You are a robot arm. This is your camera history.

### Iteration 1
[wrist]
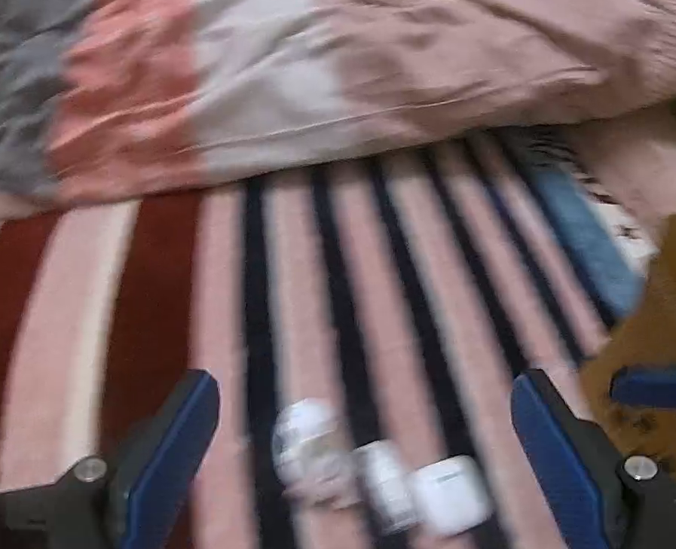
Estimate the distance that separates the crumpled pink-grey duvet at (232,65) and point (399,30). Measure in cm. 18.8 cm
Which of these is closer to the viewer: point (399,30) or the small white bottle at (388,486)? the small white bottle at (388,486)
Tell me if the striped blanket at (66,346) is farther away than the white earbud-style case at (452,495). yes

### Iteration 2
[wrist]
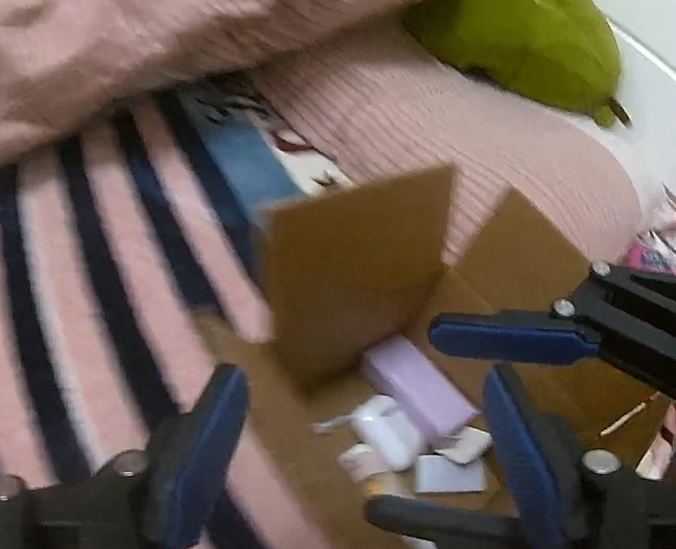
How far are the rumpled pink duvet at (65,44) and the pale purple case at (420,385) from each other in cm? 40.1 cm
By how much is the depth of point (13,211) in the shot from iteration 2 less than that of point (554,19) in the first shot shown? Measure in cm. 11.3 cm

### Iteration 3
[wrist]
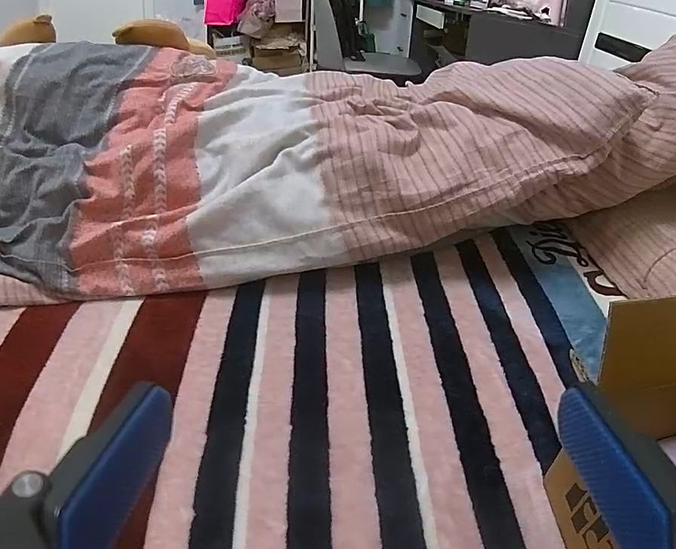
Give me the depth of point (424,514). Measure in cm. 30.6 cm
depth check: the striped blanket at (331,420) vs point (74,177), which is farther point (74,177)
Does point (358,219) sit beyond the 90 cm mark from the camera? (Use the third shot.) no
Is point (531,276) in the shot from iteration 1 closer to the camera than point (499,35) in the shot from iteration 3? yes
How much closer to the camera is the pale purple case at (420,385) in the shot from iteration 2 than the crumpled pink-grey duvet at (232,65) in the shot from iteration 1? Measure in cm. 11.4 cm
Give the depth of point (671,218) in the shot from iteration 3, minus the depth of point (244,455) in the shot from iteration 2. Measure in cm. 26.2 cm
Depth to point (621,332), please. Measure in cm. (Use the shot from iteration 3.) 25.3 cm
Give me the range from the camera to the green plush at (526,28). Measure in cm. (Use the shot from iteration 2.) 50.0 cm
